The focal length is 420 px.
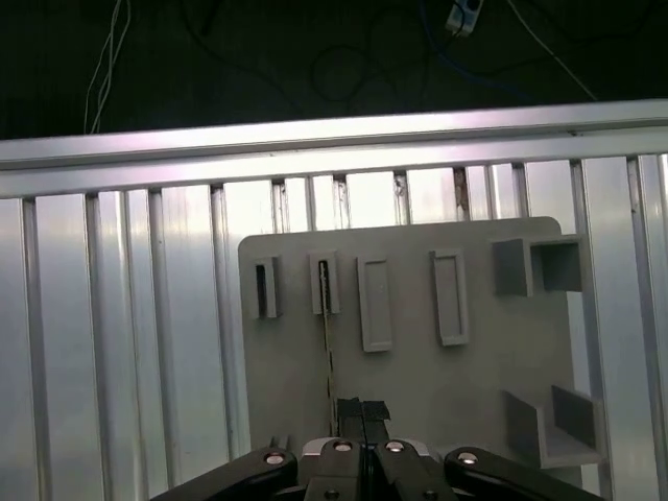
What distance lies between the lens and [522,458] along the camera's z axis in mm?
258

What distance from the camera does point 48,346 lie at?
0.258 metres

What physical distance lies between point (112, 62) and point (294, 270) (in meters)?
1.148

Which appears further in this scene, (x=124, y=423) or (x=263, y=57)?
(x=263, y=57)

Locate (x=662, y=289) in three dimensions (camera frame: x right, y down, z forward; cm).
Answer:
(22.2, 2.2, 27.5)

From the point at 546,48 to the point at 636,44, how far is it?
25.7 centimetres

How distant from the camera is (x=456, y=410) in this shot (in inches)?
10.18

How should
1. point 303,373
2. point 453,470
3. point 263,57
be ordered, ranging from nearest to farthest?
point 453,470 < point 303,373 < point 263,57

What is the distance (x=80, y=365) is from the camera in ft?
0.848

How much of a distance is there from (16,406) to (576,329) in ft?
1.191

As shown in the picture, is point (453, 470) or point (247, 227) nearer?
point (453, 470)

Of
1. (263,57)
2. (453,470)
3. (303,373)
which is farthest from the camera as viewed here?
(263,57)

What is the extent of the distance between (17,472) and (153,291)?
0.140m

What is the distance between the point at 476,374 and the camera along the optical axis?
26.0 centimetres

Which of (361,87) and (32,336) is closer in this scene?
(32,336)

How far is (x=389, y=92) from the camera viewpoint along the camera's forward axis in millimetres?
1118

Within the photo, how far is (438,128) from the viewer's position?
27.1cm

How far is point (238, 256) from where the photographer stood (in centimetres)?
25.9

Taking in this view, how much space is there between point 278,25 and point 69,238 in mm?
1052

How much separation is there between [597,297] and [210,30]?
1169 millimetres

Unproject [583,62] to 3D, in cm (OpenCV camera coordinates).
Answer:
(70.2, -54.3, 113.9)

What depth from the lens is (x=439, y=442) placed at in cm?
25.8

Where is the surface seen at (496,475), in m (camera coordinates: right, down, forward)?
(0.042, 0.055, 0.104)
